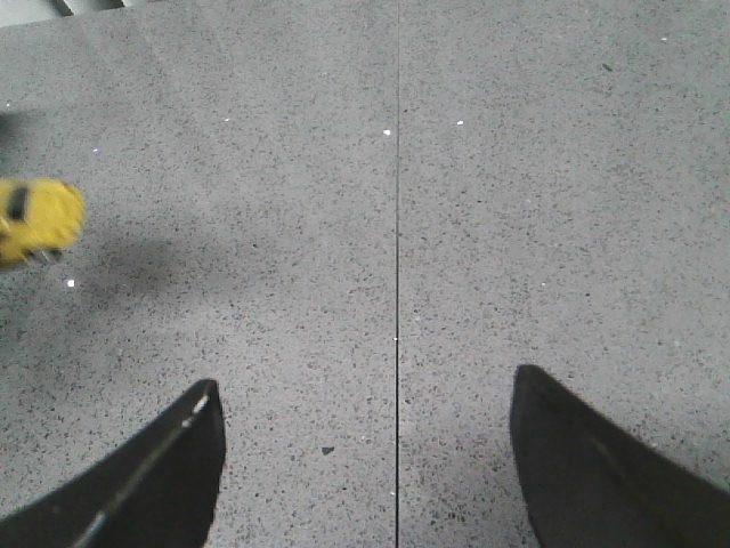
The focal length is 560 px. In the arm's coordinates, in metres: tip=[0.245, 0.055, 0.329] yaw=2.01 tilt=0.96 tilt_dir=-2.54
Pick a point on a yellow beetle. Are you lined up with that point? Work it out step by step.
Yellow beetle: at (41, 210)
Spot straight below the gripper: below the image
Error right in the image ≈ -0.207 m
Error up in the image ≈ 0.164 m
Image right, in the arm's axes = (cos(yaw), sin(yaw)) = (cos(2.01), sin(2.01)) = (-0.425, 0.905)
Image up, in the arm's axes = (-sin(yaw), cos(yaw)) = (-0.905, -0.425)
Move = error right × image right + error up × image up = -0.207 × (-0.425, 0.905) + 0.164 × (-0.905, -0.425) = (-0.060, -0.257) m
Target = tip + move = (0.245, 0.055) + (-0.060, -0.257) = (0.185, -0.202) m
Length of the move = √((-0.060)² + (-0.257)²) = 0.264 m
Lined up (within 0.02 m)? 0.264 ≥ 0.02, so no
